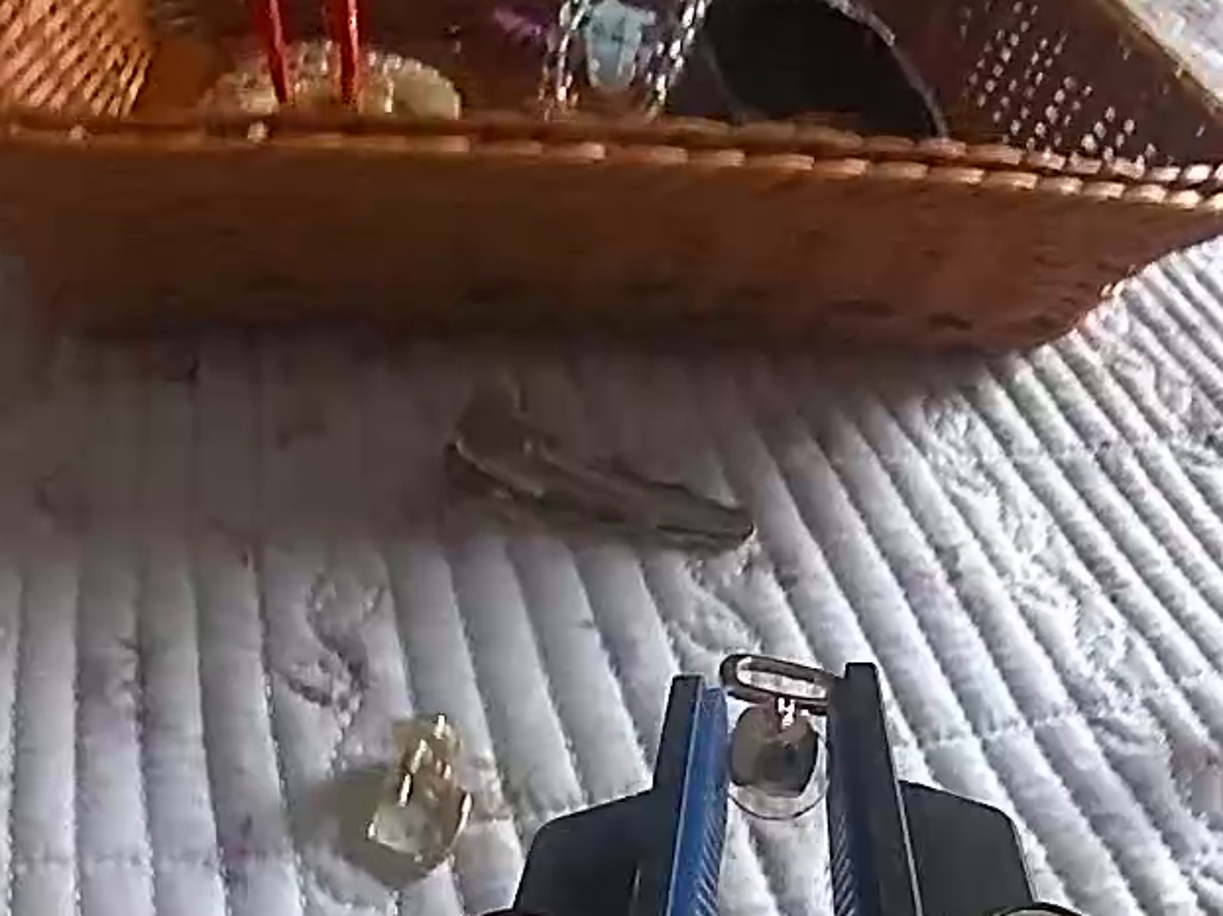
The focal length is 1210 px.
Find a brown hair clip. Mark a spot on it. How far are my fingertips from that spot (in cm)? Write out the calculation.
Where the fingertips would meet: at (779, 729), depth: about 13.1 cm
Brown hair clip: at (598, 482), depth: about 21.4 cm
Forward = object depth - fingertip depth = 21.4 - 13.1 = 8.3 cm
Right of the fingertips: about -3.2 cm
Down from the fingertips: about -2.3 cm
Total distance = sqrt(forward^2 + right^2 + down^2) = sqrt(8.3^2 + (-3.2)^2 + (-2.3)^2) = 9.2 cm
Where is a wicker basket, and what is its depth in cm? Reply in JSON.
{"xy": [588, 256], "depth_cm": 22.8}
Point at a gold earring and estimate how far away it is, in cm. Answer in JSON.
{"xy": [779, 738], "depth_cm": 12.7}
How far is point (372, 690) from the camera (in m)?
0.18
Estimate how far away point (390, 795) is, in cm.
16.5
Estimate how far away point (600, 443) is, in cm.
23.2
